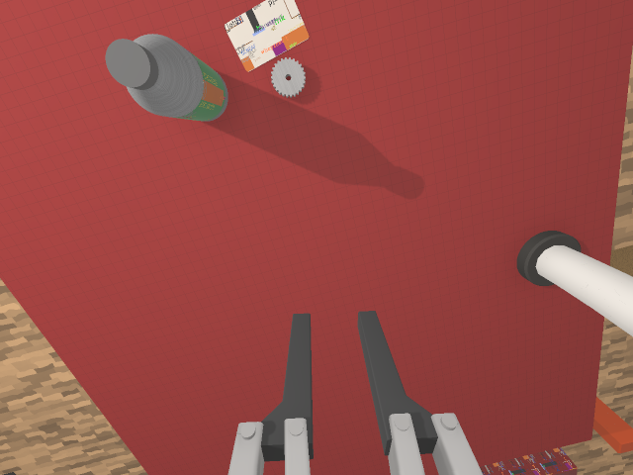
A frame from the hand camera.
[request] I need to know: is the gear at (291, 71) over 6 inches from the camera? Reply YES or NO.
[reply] YES.
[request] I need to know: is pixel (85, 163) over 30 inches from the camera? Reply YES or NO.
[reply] NO.
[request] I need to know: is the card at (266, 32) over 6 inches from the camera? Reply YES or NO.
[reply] YES.
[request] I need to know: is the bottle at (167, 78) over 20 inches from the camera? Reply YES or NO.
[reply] NO.
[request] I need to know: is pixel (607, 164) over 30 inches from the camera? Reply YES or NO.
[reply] NO.
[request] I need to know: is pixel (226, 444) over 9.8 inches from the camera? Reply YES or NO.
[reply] YES.
